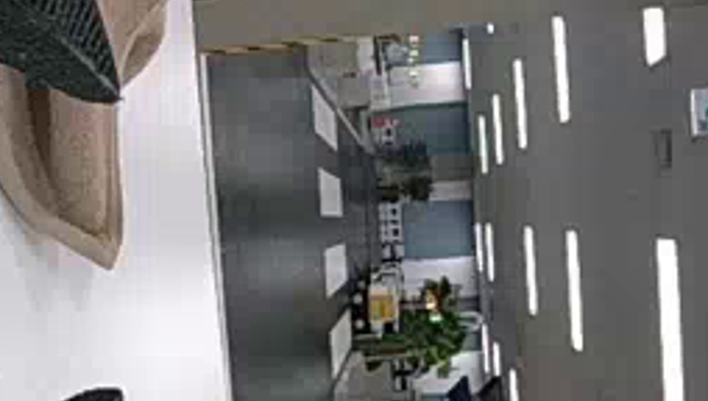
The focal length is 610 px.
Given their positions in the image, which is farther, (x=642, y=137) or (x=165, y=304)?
(x=642, y=137)

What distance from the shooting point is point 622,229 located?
487.7cm

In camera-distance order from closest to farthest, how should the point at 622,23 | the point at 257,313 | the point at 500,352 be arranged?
the point at 257,313 → the point at 622,23 → the point at 500,352

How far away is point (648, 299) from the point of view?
4.392 meters

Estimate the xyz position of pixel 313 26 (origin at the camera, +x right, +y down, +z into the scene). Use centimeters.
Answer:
(-18.0, -77.4, 276.5)

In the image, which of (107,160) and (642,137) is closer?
(107,160)

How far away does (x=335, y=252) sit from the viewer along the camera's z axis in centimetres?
757.9

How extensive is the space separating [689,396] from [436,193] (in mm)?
7772

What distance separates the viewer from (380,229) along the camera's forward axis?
11525mm

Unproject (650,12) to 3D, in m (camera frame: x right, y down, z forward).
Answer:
(1.969, -1.243, 4.072)

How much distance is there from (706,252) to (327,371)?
4.040 meters

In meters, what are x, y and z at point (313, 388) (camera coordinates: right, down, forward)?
(-0.374, 1.748, 5.510)

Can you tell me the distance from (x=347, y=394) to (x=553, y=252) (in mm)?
3044

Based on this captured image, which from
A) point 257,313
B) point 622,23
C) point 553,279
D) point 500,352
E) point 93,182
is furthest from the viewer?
point 500,352

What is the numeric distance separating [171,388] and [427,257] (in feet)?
36.511

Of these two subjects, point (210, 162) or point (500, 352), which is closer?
point (210, 162)

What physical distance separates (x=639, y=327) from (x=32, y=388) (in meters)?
4.945

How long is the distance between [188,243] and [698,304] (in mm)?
3761

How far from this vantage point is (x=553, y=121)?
7024 mm

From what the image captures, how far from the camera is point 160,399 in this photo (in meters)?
0.515

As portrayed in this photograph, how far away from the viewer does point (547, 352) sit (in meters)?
8.001

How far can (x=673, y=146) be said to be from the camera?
3.850 m

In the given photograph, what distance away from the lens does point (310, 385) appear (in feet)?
17.799
